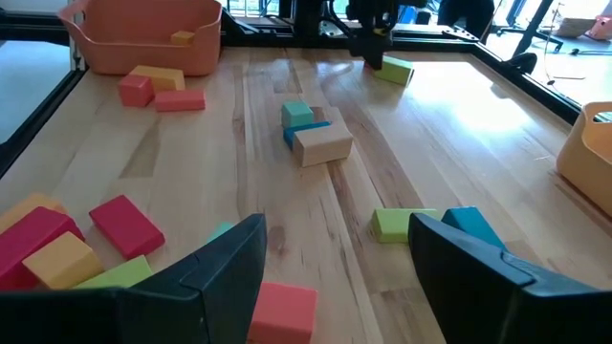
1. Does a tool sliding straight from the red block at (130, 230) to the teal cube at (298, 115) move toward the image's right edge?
yes
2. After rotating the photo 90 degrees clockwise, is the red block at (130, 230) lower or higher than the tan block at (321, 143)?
higher
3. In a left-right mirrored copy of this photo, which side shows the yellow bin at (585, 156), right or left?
left
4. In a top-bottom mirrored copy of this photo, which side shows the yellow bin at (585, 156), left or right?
right
